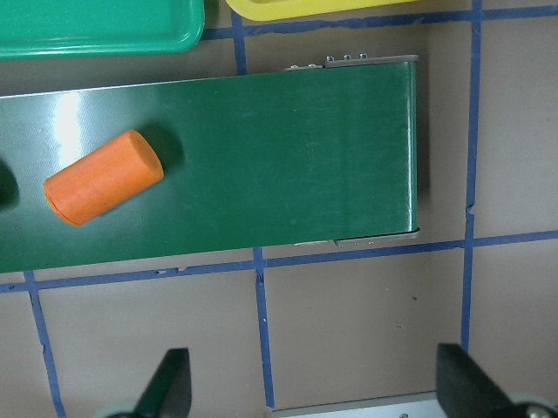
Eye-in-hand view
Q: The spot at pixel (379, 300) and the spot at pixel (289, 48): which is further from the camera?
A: spot at pixel (379, 300)
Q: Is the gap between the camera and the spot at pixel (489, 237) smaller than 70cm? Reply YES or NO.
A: YES
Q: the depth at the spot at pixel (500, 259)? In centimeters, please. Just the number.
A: 46.7
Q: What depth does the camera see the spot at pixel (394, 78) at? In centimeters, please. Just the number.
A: 34.3
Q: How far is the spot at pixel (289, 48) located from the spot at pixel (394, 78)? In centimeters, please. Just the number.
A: 11.3
